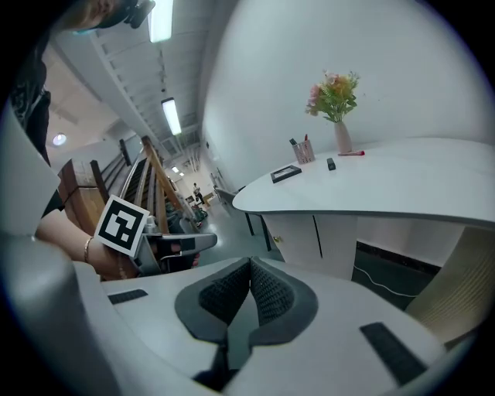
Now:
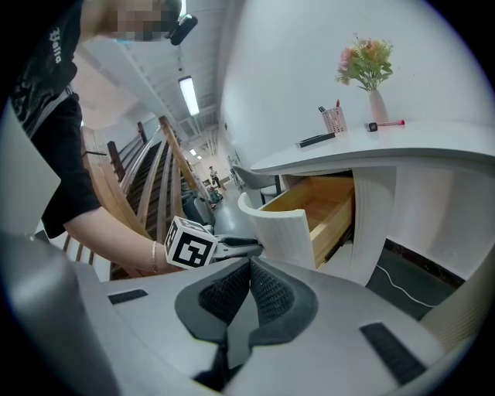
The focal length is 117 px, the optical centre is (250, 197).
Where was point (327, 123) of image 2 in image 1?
[297, 155]
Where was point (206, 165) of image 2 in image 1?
[189, 182]
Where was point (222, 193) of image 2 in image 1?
[206, 210]
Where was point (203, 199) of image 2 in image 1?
[188, 219]
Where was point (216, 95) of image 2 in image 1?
[197, 115]
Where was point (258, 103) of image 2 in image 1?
[238, 126]
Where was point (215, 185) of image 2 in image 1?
[199, 201]
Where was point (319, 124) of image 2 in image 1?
[292, 148]
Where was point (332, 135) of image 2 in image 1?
[300, 171]
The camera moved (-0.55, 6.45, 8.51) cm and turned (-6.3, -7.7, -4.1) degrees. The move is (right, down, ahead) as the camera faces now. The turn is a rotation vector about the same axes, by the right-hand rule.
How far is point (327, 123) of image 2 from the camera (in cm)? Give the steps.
Same point in image 1: (297, 155)
Lens distortion: too large to triangulate
Depth by eye ≈ 38.8 cm
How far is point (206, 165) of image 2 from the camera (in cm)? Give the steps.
Same point in image 1: (189, 182)
Lens distortion: small
Without the rotation = (189, 182) rotated by (6.3, 7.7, 4.1) degrees = (208, 166)
Shift in x = 208 - 206 = 2 px, too small to triangulate
Depth by eye ≈ 413.4 cm
